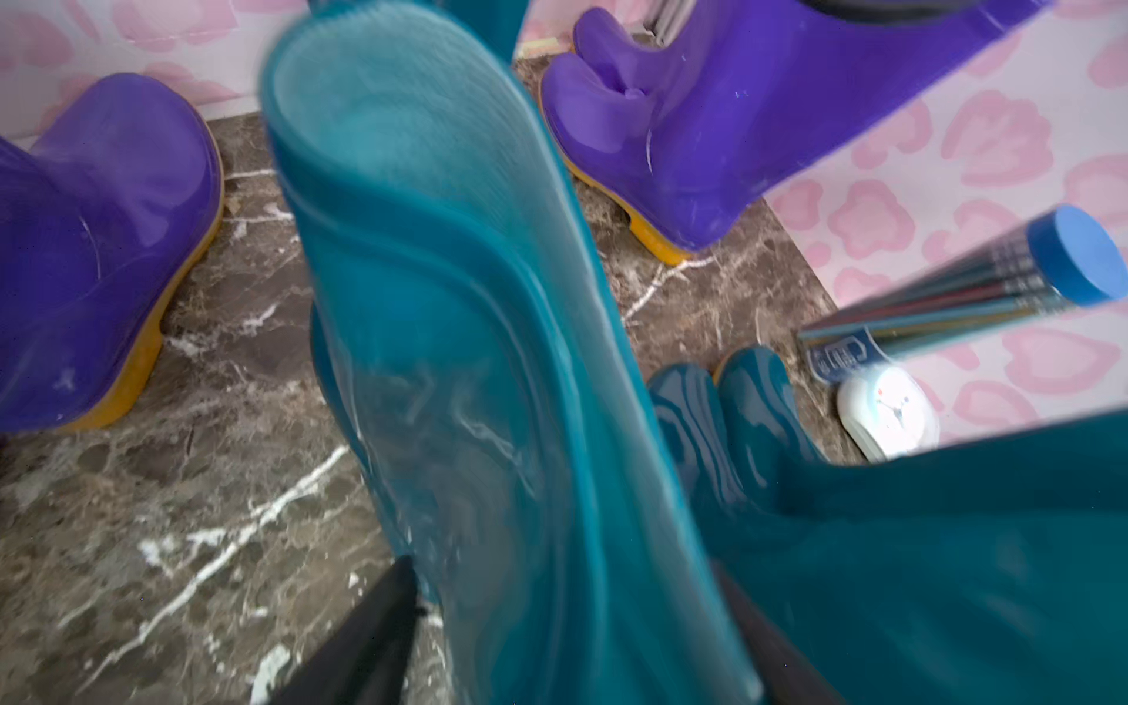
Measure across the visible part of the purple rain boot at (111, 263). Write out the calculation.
Real size ≈ 22.6 cm
Edge pixels: (111, 76), (111, 422)
Size in pixels = 422 - 76 = 346 px
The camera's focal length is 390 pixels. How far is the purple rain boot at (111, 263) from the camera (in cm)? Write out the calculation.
Depth = focal length * real size / size in pixels = 390 * 22.6 / 346 = 25.5 cm
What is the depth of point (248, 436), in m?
0.28
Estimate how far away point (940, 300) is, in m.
0.32
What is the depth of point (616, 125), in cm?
37.3
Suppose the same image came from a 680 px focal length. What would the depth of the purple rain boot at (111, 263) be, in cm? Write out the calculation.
Depth = focal length * real size / size in pixels = 680 * 22.6 / 346 = 44.4 cm
